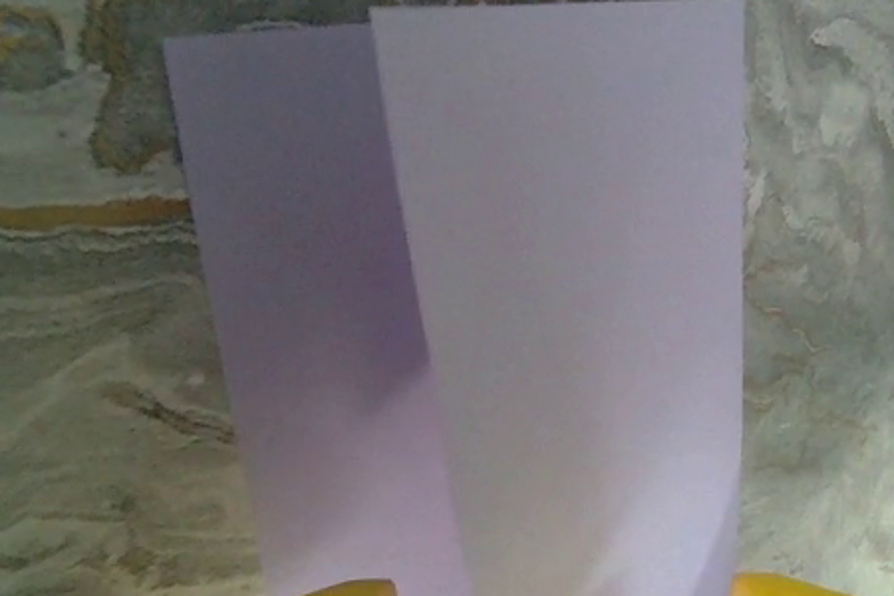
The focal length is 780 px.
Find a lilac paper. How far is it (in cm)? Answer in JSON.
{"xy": [281, 116], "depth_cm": 7.5}
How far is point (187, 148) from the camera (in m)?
0.07
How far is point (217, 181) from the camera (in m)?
0.08
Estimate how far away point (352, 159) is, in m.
0.08
